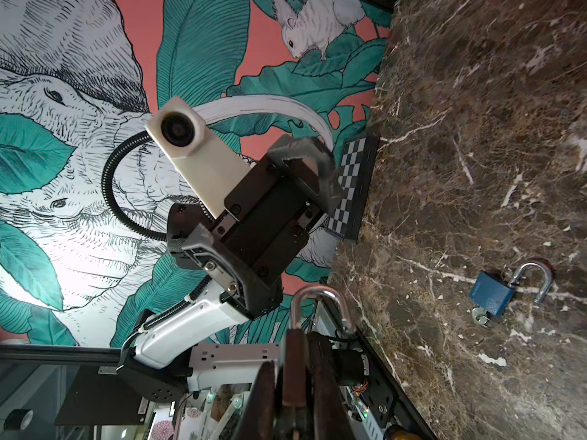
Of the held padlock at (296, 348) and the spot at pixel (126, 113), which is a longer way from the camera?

spot at pixel (126, 113)

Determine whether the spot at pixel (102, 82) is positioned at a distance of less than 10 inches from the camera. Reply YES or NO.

NO

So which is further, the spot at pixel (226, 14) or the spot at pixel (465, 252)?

spot at pixel (226, 14)

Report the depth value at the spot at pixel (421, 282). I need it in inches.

16.3

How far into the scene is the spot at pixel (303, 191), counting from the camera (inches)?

8.1

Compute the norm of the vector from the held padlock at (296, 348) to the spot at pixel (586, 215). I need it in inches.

12.3

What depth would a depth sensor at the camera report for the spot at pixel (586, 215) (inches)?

9.4

